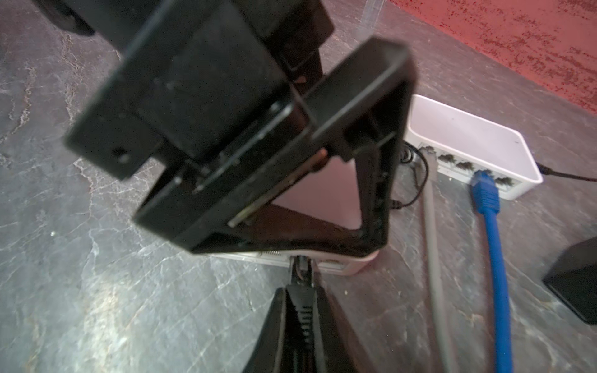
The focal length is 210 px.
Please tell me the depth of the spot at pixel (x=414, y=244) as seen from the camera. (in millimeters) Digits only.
132
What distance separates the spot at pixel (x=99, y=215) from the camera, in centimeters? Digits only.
11.3
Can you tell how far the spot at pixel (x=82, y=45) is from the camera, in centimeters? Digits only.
20.7
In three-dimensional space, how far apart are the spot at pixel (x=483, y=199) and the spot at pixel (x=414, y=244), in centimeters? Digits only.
6.4
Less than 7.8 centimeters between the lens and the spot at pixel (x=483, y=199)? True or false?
false
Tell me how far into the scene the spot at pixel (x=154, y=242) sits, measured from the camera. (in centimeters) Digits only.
10.9
